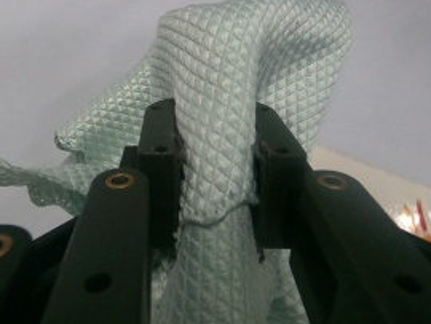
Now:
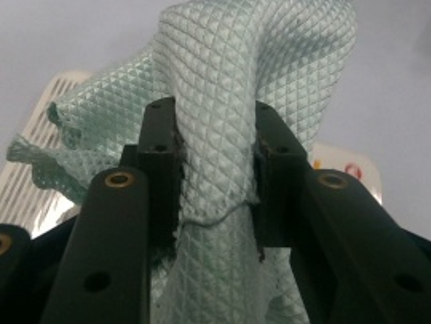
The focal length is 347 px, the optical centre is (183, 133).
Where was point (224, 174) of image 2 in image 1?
moved
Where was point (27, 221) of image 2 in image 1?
hidden
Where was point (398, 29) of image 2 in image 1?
out of view
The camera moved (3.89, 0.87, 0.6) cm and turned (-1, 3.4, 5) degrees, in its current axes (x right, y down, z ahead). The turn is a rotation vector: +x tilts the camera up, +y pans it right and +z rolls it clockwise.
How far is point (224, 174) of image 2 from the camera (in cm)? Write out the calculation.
In image 1: it moved, so can't triangulate
Depth ≈ 7.6 cm
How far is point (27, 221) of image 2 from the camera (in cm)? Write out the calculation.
In image 1: hidden, so can't triangulate
Depth ≈ 11.1 cm
